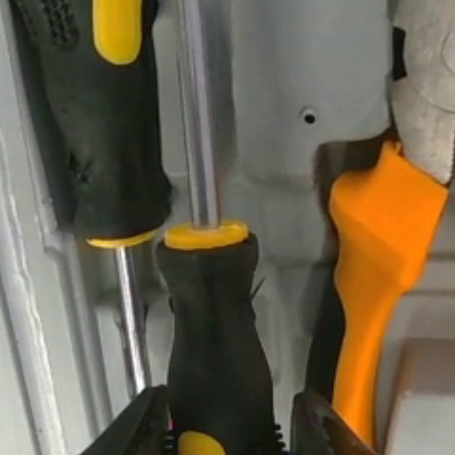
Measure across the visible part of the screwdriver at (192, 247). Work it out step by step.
Real size ~ 1.7 cm
Edges: (157, 249), (256, 246)
Size in the image = sqrt((256 - 157)**2 + (249 - 246)**2) = 99 px
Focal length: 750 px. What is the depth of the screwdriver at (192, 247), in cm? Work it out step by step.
Depth = focal length * real size / size in the image = 750 * 1.7 / 99 = 12.9 cm
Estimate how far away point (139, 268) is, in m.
0.150
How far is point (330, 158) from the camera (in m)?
0.133
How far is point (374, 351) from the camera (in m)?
0.139
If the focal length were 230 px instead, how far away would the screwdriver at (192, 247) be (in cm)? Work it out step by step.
Depth = focal length * real size / size in the image = 230 * 1.7 / 99 = 3.9 cm
